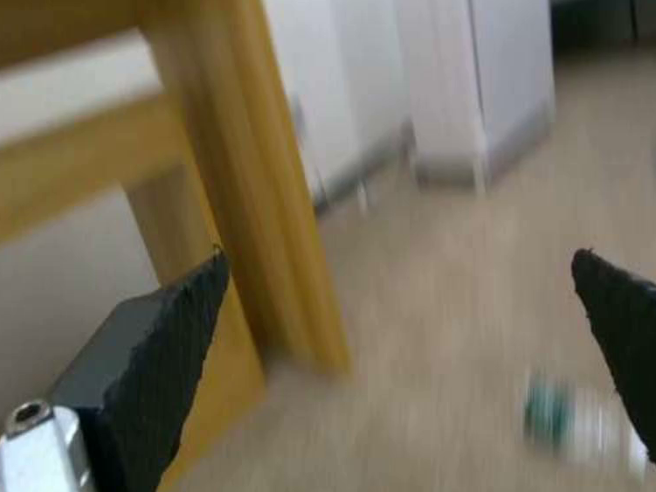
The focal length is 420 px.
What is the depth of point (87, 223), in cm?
102.4
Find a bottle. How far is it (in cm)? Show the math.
Position in the image: (567, 419)
Edges: (575, 462), (596, 393)
Size in pixels = √((596 - 575)² + (462 - 393)²) = 72 px
Physical size ≈ 10.0 cm
Depth = focal length · physical size / size in pixels = 420 · 10.0 / 72 = 58.3 cm
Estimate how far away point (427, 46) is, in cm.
125.2
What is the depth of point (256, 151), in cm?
70.5
